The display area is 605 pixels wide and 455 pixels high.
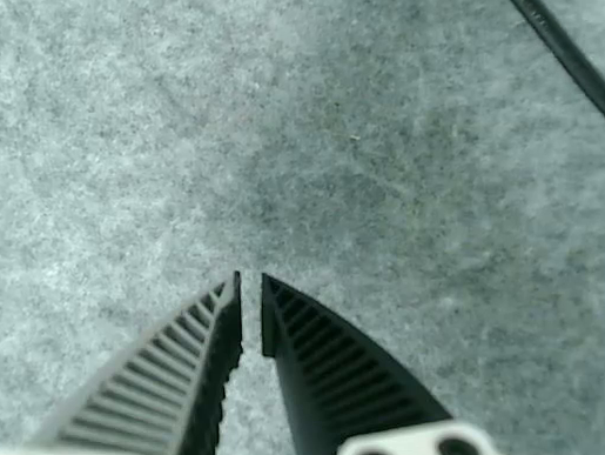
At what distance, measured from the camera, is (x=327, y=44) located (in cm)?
13.2

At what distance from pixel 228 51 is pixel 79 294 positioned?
0.269 feet

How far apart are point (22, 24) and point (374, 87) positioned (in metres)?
0.10

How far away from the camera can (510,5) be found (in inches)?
4.86

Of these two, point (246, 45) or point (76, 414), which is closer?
point (76, 414)

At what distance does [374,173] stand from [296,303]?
4.2 cm

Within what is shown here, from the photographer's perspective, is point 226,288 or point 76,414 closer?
point 76,414

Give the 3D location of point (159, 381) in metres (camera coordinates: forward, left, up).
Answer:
(0.090, 0.024, -0.026)

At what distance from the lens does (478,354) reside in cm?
13.8

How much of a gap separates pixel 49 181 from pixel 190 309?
7.2 centimetres

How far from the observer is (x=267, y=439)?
6.00 inches

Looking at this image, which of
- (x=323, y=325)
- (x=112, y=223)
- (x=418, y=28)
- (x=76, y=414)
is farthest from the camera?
(x=112, y=223)

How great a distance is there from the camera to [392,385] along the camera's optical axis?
91 millimetres

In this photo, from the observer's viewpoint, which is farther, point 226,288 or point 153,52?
point 153,52

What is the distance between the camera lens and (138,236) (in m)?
0.15

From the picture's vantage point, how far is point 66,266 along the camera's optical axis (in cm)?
15.5

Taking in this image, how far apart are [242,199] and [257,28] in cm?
4.4

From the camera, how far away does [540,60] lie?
0.12 meters

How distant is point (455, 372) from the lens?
14.0 centimetres

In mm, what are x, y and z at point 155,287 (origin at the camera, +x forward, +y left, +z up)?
(151, 42, -17)

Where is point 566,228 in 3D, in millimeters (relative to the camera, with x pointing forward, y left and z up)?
(129, -64, 0)

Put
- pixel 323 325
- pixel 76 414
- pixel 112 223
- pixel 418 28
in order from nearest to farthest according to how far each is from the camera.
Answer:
pixel 76 414, pixel 323 325, pixel 418 28, pixel 112 223
